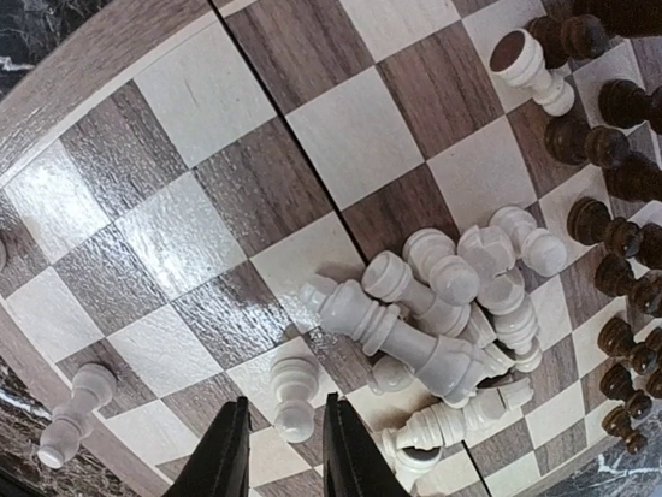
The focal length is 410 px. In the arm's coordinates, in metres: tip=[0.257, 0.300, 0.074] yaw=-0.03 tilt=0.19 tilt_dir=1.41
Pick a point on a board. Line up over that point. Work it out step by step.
Board: at (57, 76)
Going straight down, the gripper lands at: (284, 344)
Error right in the image ≈ -0.066 m
Error up in the image ≈ 0.086 m
Image right, in the arm's axes = (cos(yaw), sin(yaw)) = (cos(-0.03), sin(-0.03)) = (1.000, -0.030)
Image up, in the arm's axes = (-sin(yaw), cos(yaw)) = (0.030, 1.000)
Move = error right × image right + error up × image up = -0.066 × (1.000, -0.030) + 0.086 × (0.030, 1.000) = (-0.063, 0.088) m
New position = tip + move = (0.257, 0.300) + (-0.063, 0.088) = (0.194, 0.388) m
Distance to move = √((-0.063)² + 0.088²) = 0.108 m
Already lined up (within 0.02 m)? 0.108 ≥ 0.02, so no
